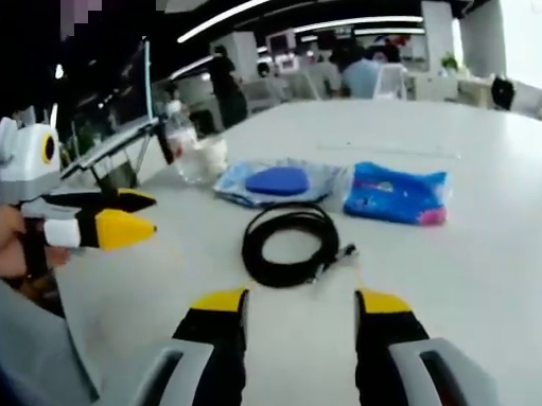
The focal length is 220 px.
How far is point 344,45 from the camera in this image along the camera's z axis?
100.69 inches

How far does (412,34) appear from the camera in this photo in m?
3.295

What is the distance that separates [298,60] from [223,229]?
3459 millimetres

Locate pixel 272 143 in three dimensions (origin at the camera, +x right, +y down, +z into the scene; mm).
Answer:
(1, -155, 575)

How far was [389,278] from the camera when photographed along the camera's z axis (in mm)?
181

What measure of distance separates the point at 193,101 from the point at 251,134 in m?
4.151

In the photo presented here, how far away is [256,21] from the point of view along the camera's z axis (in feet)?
13.475

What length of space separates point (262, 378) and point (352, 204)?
220mm

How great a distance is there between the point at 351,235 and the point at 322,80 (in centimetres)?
227.0

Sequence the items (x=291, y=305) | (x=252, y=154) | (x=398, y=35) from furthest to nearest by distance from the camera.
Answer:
(x=398, y=35) → (x=252, y=154) → (x=291, y=305)

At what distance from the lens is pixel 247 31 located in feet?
13.967

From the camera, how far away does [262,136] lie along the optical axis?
0.651 metres

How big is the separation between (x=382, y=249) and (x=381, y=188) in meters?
0.094

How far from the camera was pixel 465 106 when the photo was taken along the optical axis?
1.966ft

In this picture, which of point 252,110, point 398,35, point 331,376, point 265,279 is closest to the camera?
point 331,376

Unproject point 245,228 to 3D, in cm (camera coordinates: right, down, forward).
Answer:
(-3.4, 3.4, 29.9)

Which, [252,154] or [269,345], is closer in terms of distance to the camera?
[269,345]

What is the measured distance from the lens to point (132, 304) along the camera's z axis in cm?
22.0

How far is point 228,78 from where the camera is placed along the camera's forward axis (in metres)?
3.079

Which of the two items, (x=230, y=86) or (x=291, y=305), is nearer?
(x=291, y=305)

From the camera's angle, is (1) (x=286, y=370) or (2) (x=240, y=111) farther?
(2) (x=240, y=111)

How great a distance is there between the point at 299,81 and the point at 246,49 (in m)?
3.425

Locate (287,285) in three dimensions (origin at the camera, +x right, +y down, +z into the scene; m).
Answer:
(0.015, 0.080, 0.206)
